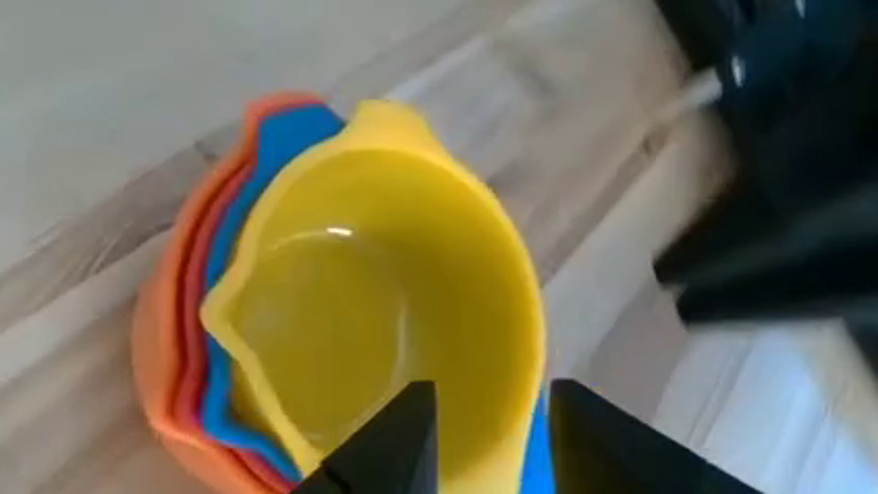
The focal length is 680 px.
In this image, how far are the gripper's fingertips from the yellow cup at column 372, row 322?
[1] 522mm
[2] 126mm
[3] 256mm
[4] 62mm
4
